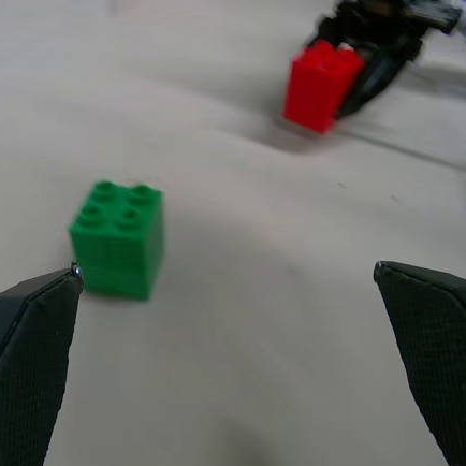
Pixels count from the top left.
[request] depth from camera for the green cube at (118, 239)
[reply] 157 mm
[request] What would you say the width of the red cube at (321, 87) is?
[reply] 36 mm
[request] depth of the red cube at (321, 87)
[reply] 244 mm
